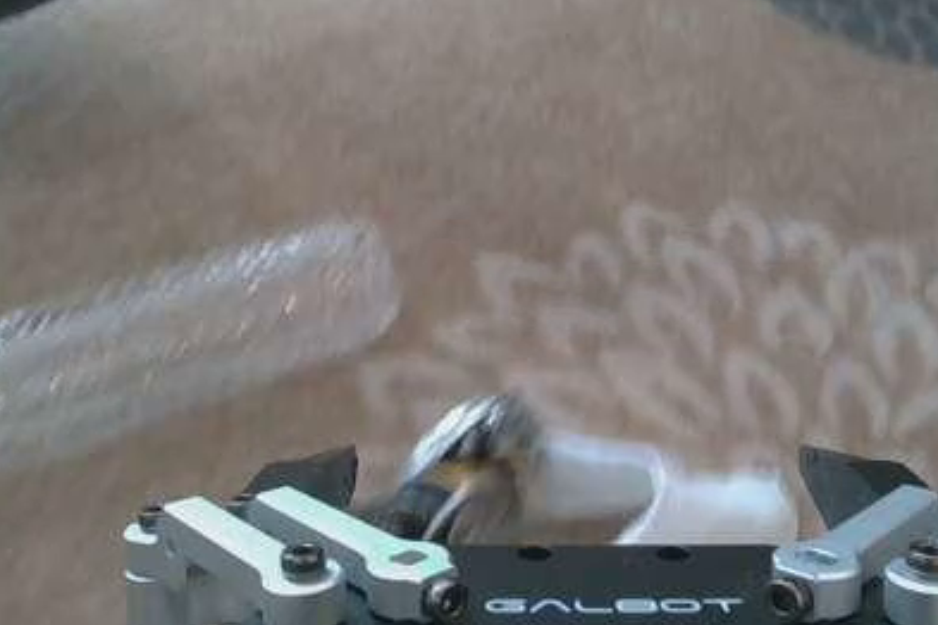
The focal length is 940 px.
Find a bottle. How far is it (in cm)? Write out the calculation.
Position in the image: (144, 351)
Edge pixels: (83, 301), (121, 434)
Size in the image = √((121 - 83)² + (434 - 301)²) = 138 px
Real size ≈ 5.9 cm
Depth = focal length · real size / size in the image = 940 · 5.9 / 138 = 40.2 cm
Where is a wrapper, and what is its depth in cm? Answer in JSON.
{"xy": [478, 454], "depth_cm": 34.5}
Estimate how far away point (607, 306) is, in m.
0.489
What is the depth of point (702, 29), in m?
0.717
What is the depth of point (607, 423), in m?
0.433
